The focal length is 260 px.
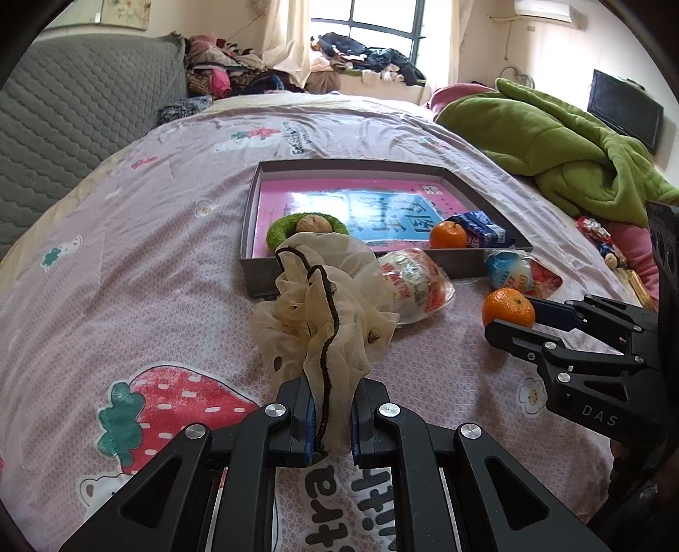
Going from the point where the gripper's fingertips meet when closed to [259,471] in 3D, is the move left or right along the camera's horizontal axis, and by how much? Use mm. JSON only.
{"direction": "left", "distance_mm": 19}

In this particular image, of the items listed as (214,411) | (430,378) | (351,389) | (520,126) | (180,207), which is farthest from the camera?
(520,126)

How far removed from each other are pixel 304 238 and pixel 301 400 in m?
0.083

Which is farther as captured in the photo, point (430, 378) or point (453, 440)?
point (430, 378)

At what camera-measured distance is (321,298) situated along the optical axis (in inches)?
4.12

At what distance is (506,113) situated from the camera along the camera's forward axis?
512 millimetres

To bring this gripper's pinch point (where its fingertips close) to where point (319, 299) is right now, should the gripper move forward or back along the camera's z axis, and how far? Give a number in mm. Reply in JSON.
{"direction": "back", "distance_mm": 26}

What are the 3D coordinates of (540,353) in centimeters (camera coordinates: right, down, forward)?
(11.3, 3.4, 10.9)

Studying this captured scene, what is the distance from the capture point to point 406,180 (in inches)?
14.96

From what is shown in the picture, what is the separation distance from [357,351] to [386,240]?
185 millimetres

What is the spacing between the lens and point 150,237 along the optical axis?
224 millimetres

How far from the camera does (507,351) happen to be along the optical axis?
13.6 cm

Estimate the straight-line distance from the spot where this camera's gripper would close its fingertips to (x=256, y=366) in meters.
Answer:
0.058

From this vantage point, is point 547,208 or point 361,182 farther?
point 547,208

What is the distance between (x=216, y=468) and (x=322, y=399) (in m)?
0.044

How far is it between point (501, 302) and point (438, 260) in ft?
0.247

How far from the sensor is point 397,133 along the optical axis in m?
0.583

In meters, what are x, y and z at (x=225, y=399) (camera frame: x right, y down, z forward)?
(-0.065, 0.064, 0.136)

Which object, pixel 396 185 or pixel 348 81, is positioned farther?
pixel 348 81

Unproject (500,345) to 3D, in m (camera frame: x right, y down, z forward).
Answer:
(0.105, 0.034, 0.140)

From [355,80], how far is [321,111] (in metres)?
2.116

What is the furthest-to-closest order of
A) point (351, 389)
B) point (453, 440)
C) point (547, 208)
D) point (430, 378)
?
1. point (547, 208)
2. point (430, 378)
3. point (351, 389)
4. point (453, 440)

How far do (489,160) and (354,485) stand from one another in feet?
2.260

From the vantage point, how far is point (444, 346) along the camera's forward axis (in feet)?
0.561

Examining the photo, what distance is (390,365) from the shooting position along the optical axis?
0.521ft

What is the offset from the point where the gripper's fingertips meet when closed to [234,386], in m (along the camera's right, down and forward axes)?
(-0.061, 0.023, 0.013)

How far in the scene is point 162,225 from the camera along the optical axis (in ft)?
0.778
